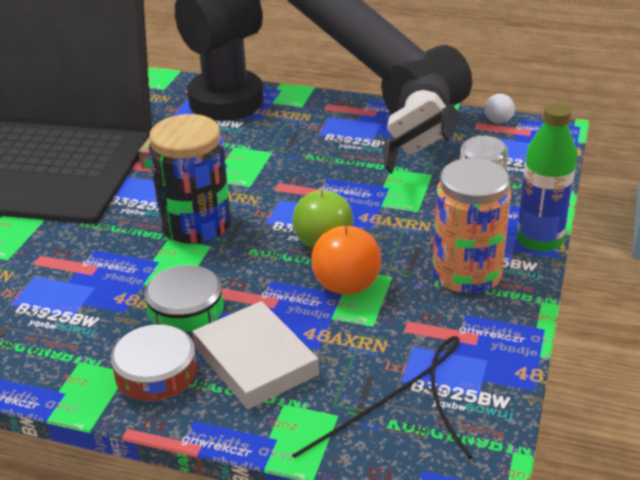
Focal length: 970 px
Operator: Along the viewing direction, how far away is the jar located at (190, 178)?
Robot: 113 centimetres, roughly.
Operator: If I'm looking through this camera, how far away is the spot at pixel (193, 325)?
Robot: The spot at pixel (193, 325) sits about 105 centimetres away.
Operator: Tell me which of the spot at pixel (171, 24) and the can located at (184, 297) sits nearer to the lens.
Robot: Pretty sure it's the can located at (184, 297).
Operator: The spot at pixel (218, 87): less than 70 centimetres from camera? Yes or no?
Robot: no
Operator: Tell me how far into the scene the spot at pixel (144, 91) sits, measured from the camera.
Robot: The camera is 137 centimetres from the spot at pixel (144, 91).
